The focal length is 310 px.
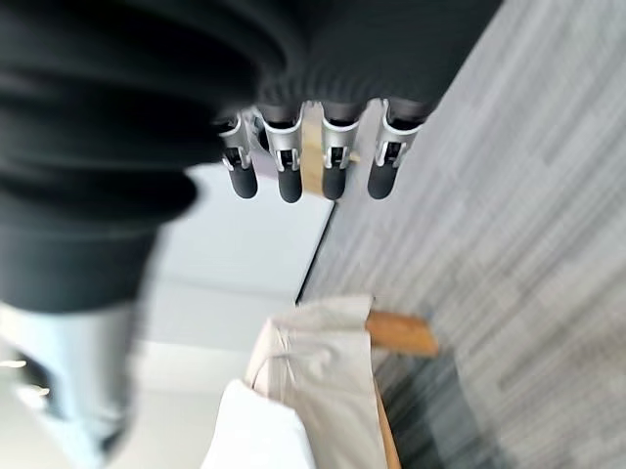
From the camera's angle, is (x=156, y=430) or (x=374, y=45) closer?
(x=374, y=45)

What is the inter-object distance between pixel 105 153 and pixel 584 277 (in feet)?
2.589

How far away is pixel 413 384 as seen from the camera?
0.990 meters

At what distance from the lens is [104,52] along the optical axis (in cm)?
4.9

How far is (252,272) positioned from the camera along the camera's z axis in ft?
6.605

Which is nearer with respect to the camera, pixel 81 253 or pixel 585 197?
pixel 81 253

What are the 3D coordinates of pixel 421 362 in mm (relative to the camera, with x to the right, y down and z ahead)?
(384, 356, 969)

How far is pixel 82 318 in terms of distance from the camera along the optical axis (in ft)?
0.433

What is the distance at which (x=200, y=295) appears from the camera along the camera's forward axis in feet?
6.382

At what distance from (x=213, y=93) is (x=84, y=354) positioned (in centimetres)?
15.5

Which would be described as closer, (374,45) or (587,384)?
(374,45)

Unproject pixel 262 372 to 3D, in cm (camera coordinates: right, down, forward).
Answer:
(-8.6, 29.7, 74.4)

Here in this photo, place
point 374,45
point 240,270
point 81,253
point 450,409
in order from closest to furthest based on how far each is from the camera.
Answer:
point 374,45
point 81,253
point 450,409
point 240,270

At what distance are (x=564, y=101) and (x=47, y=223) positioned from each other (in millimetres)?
918

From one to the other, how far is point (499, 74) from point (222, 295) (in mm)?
1739

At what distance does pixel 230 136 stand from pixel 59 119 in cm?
7.7

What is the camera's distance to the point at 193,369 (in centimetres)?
175.6

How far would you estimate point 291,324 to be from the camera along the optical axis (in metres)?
0.839

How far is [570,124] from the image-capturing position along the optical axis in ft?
2.113

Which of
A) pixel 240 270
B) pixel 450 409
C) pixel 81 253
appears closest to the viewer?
pixel 81 253

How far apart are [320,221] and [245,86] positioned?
185.0cm

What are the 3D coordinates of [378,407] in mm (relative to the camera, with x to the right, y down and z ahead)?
(183, 365, 712)

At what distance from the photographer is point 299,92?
0.262ft
